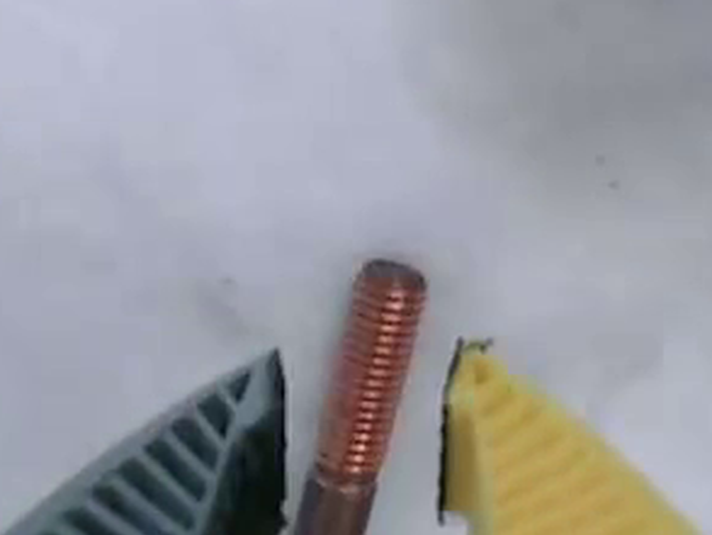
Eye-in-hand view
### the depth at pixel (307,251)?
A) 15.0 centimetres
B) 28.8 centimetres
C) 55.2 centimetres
A)

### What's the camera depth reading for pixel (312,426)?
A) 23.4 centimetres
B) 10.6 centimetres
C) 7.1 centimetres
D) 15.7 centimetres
D)

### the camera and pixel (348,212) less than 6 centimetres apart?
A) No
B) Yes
A)

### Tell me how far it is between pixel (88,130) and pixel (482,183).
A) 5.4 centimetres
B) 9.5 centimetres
A)

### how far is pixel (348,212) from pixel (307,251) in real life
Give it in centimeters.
0.8 centimetres

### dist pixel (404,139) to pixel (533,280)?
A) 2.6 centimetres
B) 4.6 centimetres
A)

